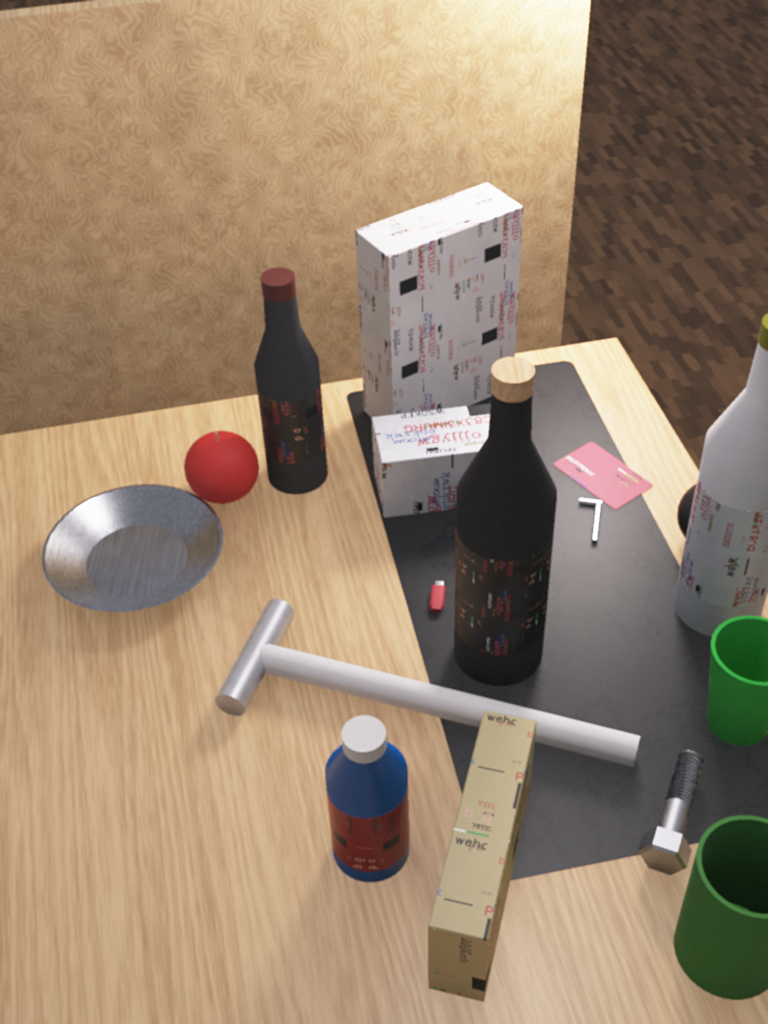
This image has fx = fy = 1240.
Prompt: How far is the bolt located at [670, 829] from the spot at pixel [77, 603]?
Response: 53.4cm.

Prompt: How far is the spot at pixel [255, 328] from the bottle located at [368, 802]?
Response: 80.8cm.

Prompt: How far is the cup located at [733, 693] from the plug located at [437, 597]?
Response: 27.8cm.

